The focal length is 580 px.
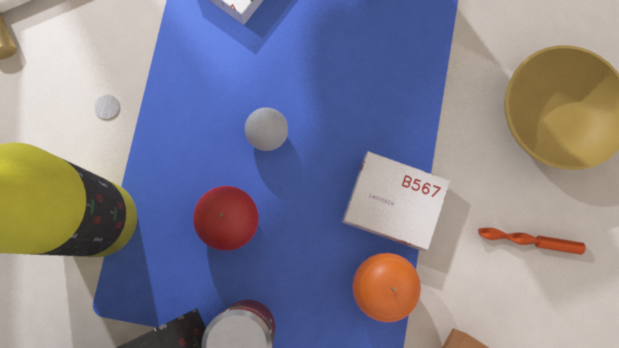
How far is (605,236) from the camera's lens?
59.8 cm

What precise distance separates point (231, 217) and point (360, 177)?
132 millimetres

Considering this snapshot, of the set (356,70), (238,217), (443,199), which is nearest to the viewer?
(238,217)

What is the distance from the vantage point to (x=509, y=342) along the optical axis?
578mm

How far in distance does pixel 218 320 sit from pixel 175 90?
0.264 meters

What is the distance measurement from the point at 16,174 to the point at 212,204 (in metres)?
0.196

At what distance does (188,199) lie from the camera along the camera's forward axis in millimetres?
586

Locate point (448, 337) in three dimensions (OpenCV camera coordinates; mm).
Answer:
(136, 161, 574)

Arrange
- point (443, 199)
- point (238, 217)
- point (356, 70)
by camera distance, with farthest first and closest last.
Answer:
point (356, 70) → point (443, 199) → point (238, 217)

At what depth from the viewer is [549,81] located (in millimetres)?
615

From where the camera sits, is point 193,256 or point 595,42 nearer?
point 193,256

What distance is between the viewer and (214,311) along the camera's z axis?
0.571 m

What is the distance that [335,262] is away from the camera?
582 millimetres

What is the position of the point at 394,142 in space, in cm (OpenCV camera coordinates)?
(8.8, -3.2, 60.4)

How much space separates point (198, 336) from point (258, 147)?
0.185 m

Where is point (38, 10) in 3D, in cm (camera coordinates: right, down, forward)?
(-28.4, -17.2, 61.1)

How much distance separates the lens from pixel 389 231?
56.3cm

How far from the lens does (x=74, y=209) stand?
41.3 cm

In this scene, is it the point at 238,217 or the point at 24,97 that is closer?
the point at 238,217

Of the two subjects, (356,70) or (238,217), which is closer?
(238,217)

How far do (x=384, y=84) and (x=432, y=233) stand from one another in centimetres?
16.3

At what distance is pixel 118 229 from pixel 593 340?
18.61 inches

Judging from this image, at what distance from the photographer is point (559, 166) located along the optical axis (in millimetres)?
567
